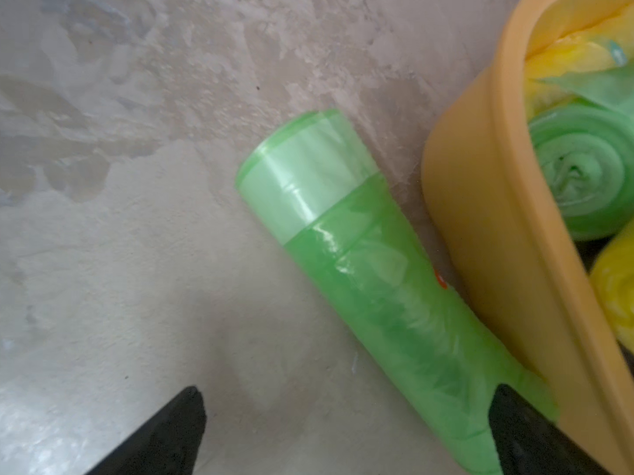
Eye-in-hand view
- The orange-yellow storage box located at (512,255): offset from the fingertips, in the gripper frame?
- Right by 62mm, up by 35mm, forward by 34mm
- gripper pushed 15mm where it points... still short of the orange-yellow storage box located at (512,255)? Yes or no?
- Yes
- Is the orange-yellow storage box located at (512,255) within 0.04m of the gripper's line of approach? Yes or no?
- No
